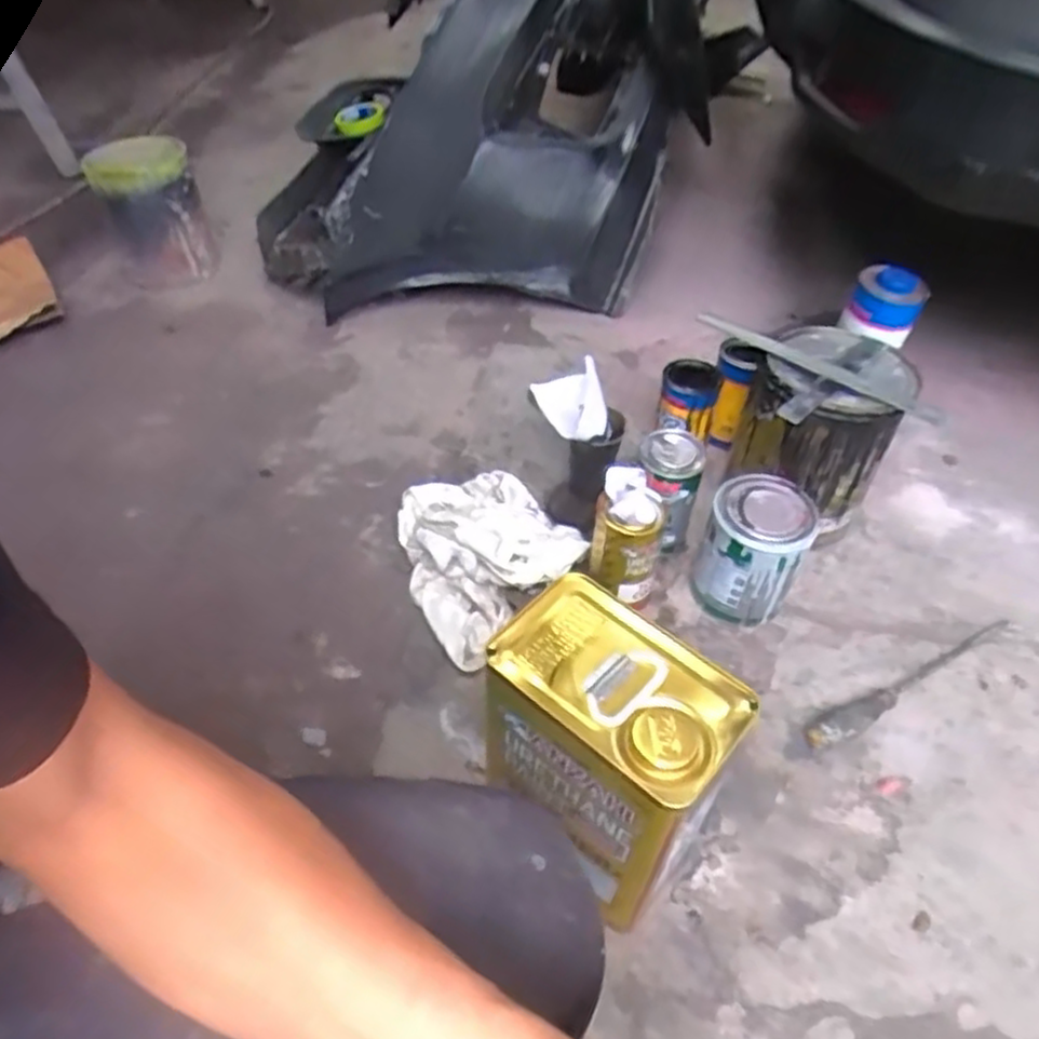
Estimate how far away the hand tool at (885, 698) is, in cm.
80.9
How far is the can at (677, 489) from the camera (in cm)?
90.0
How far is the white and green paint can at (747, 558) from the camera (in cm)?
84.8
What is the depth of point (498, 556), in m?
0.872
